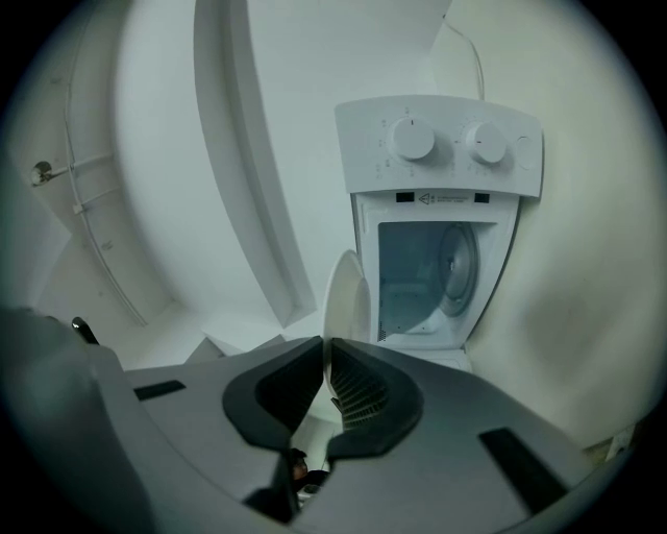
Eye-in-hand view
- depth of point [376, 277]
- 24.8 centimeters
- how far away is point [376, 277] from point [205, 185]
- 62.9 centimeters
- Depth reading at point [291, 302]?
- 88.5 centimeters
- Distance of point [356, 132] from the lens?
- 12.5 centimeters
